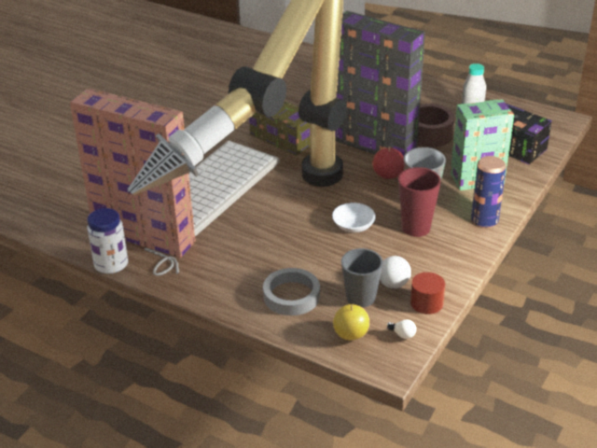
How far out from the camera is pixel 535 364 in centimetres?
250.6

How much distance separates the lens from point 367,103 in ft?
6.656

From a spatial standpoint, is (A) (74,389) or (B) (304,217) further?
(A) (74,389)

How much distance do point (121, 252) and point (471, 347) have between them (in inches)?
43.97

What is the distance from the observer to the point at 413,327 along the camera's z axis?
1.643 metres

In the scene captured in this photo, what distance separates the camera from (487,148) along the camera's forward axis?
1.937m

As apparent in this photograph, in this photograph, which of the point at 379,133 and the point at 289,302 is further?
the point at 379,133

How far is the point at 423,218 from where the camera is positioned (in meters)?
1.841

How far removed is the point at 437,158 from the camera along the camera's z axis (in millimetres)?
1915

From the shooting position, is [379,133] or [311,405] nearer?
[379,133]

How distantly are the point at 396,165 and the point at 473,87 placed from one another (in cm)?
26.3

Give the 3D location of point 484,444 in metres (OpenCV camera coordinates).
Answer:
(0.431, 0.511, 2.306)

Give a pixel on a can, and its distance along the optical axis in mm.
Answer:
[488, 191], 1834 mm

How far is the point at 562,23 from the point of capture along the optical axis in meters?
3.934

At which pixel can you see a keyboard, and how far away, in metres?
(225, 180), 2.002 metres

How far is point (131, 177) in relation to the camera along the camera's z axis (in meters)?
1.767

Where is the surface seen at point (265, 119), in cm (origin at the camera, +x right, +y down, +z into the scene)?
(-7.0, -22.1, 210.0)

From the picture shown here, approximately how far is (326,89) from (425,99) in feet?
1.473

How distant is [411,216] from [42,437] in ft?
3.568
